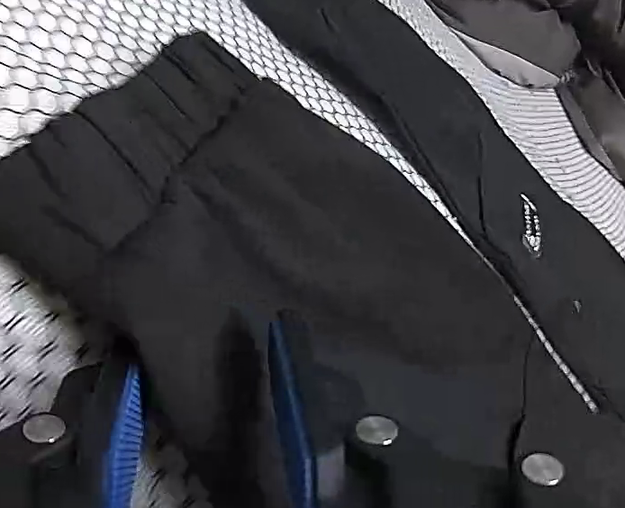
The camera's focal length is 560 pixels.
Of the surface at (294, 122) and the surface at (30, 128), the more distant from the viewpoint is the surface at (294, 122).
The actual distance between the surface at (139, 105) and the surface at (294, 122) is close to 69 millimetres.
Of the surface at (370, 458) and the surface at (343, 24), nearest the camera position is the surface at (370, 458).
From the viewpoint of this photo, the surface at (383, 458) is 75 millimetres away.
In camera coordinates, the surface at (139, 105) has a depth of 180 millimetres.
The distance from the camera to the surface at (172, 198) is 168 millimetres.
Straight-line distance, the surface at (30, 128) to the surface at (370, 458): 144 millimetres.
